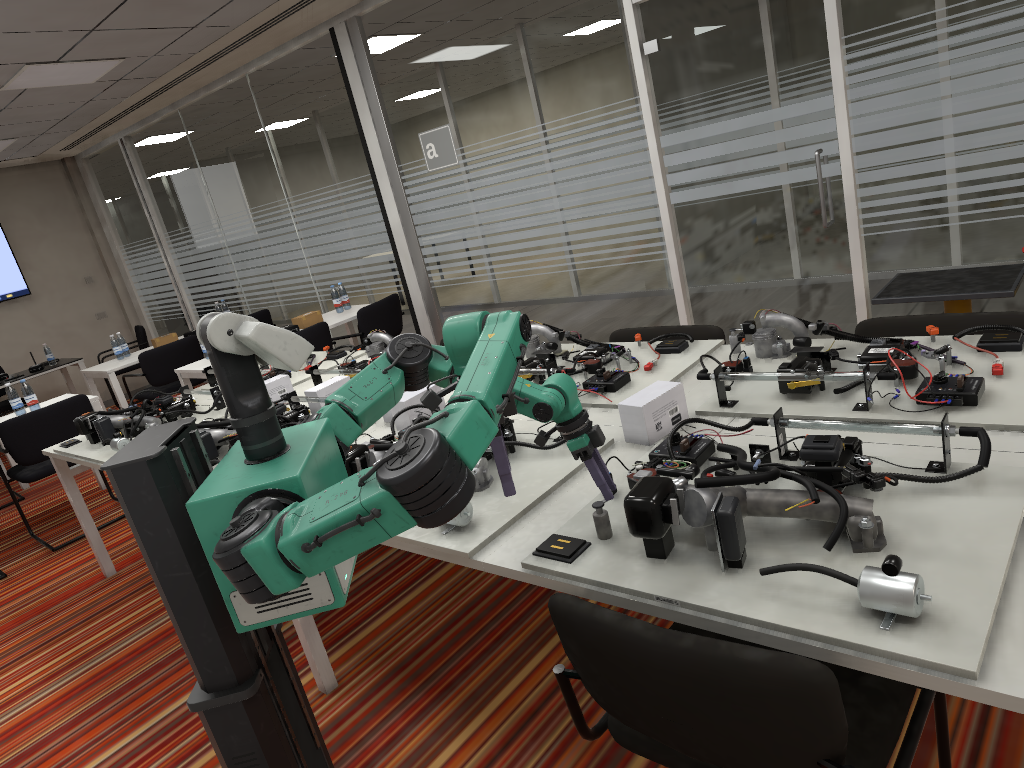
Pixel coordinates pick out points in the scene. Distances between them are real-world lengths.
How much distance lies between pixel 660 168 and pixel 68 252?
23.116 ft

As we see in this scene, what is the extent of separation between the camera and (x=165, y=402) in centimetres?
336.3

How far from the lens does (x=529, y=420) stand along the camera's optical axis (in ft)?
7.54

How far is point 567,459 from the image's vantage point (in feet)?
6.22

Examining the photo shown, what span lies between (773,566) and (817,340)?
133.3 centimetres

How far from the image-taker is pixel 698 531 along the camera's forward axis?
4.643ft

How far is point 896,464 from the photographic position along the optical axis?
1.48 metres

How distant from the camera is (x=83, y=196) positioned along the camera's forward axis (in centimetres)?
801.3

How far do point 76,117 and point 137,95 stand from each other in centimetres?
70.9

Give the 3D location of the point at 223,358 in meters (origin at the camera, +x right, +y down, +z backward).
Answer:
(-0.403, -0.036, -1.009)

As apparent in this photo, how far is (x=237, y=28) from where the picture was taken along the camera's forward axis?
4.60 meters

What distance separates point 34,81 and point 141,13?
1298 mm

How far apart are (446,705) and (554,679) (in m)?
0.34

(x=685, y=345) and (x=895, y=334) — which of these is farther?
(x=685, y=345)

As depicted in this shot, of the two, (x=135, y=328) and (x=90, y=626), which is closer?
(x=90, y=626)

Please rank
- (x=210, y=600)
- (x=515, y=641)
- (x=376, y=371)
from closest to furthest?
(x=210, y=600) < (x=376, y=371) < (x=515, y=641)

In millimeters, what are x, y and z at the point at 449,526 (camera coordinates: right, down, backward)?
(-147, 334, -1693)

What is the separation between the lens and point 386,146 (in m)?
5.07

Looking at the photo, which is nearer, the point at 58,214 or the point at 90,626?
the point at 90,626

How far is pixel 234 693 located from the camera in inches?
42.27

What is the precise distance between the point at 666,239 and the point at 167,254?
5649mm

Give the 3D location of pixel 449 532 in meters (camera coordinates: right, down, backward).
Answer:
(-0.144, 0.342, -1.664)

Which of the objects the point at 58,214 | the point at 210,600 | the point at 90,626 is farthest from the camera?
the point at 58,214
